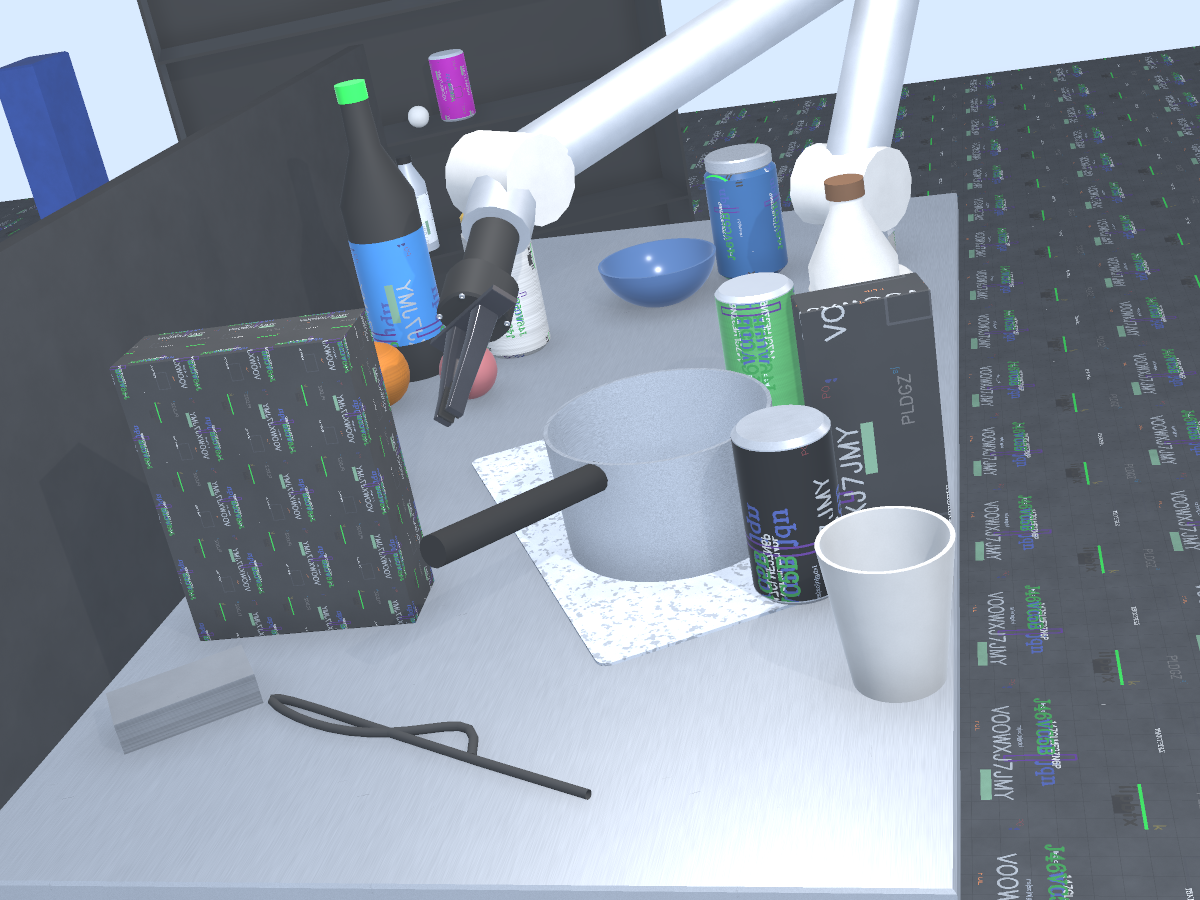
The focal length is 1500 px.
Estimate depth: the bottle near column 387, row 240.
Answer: 1.48 m
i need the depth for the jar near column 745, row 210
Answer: 1.60 m
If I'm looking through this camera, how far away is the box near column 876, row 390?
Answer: 1.03 m
